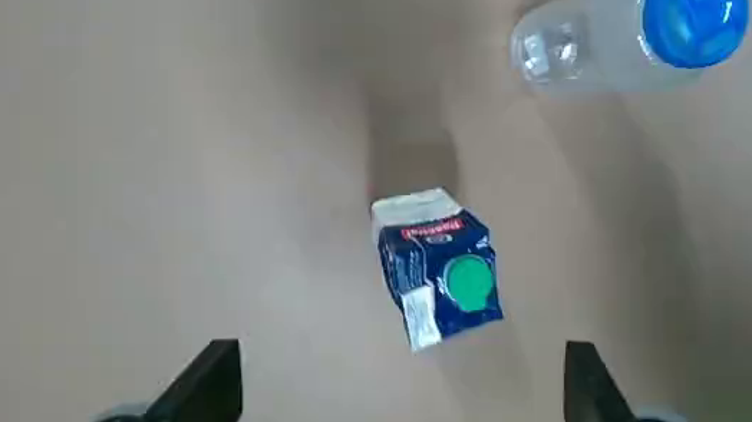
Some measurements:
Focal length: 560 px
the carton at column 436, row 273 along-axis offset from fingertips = 207 millimeters
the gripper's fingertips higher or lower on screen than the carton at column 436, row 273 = lower
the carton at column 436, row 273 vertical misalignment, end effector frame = 45 millimeters down
